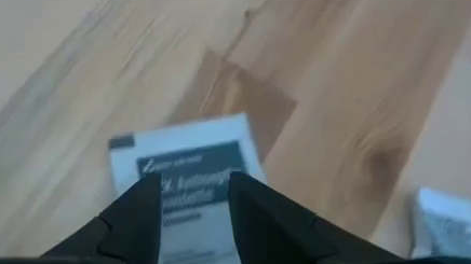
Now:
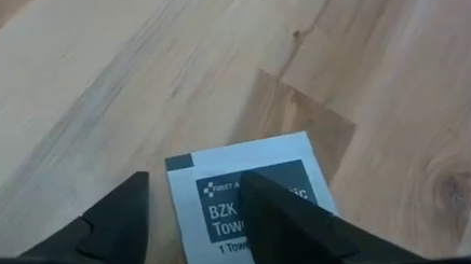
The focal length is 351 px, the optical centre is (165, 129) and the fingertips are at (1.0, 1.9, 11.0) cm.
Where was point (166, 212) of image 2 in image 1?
[105, 188]
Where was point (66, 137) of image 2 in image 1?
[18, 112]
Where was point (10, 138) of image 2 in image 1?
out of view
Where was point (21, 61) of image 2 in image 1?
out of view
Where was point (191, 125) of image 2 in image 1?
[137, 102]
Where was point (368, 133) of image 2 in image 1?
[307, 110]
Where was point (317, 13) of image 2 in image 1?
out of view
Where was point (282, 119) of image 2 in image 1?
[225, 96]
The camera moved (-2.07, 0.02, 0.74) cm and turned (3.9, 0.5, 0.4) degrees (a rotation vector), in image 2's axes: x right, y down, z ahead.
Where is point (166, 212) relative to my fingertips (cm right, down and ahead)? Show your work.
Match in image 1: (105, 188)
Lens distortion: small
Without the rotation = (105, 188) rotated by (-3.9, -0.5, -0.4) degrees = (101, 213)
Disparity in x = 101 - 166 = -65 px
Pixels from centre = 101 - 165 = -64 px
Depth = (focal length × move right - pixels from centre × move ahead) / disparity = (351 × (-2.07) - (-64) × 0.74) / (-65) = (-726.57 - (-47.36)) / (-65) = -679.21 / (-65) = 10.4 cm
Right of the camera = (x - centre x) × depth / focal length = (166 - 165) × 10.4 / 351 = 0.0 cm
Down from the camera = (y - centre y) × depth / focal length = (212 - 129) × 10.4 / 351 = 2.5 cm
Offset = (right, down, depth) - fingertips = (0.0, 2.5, 10.4) - (1.0, 1.9, 11.0) = (-1.0, 0.6, -0.6) cm
Between the fingers? yes
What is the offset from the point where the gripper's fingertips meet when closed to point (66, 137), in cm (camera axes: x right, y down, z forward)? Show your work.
Match in image 1: (18, 112)
Lens distortion: small
Without the rotation = (18, 112) rotated by (-3.9, -0.5, -0.4) degrees = (14, 137)
Disparity in x = 14 - 66 = -52 px
Pixels from centre = 14 - 165 = -151 px
Depth = (focal length × move right - pixels from centre × move ahead) / disparity = (351 × (-2.07) - (-151) × 0.74) / (-52) = (-726.57 - (-111.74)) / (-52) = -614.83 / (-52) = 11.8 cm
Right of the camera = (x - centre x) × depth / focal length = (66 - 165) × 11.8 / 351 = -3.3 cm
Down from the camera = (y - centre y) × depth / focal length = (137 - 129) × 11.8 / 351 = 0.3 cm
Offset = (right, down, depth) - fingertips = (-3.3, 0.3, 11.8) - (1.0, 1.9, 11.0) = (-4.3, -1.6, 0.8) cm
Between the fingers? maybe
